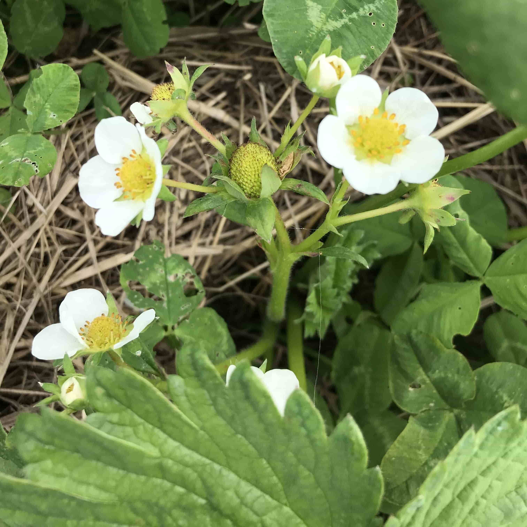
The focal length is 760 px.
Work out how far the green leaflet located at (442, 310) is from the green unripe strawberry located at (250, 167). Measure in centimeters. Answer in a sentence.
The green leaflet located at (442, 310) and the green unripe strawberry located at (250, 167) are 7.2cm apart.

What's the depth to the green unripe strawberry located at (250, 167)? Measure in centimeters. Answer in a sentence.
The green unripe strawberry located at (250, 167) appears at a camera distance of 15.3cm.

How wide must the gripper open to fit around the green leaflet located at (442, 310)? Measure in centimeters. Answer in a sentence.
The span of the green leaflet located at (442, 310) from edge to edge is 1.7cm.

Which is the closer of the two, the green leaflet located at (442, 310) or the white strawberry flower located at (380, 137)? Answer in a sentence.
Between the white strawberry flower located at (380, 137) and the green leaflet located at (442, 310), the nearer to the camera turns out to be the white strawberry flower.

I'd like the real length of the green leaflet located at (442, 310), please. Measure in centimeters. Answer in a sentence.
End to end, the green leaflet located at (442, 310) spans about 2.4cm.

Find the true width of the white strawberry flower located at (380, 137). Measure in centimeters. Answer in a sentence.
From the image, the width of the white strawberry flower located at (380, 137) is estimated at 2.5cm.

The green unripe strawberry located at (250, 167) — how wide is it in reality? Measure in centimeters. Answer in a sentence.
To grasp the green unripe strawberry located at (250, 167), the gripper must open about 1.0cm.

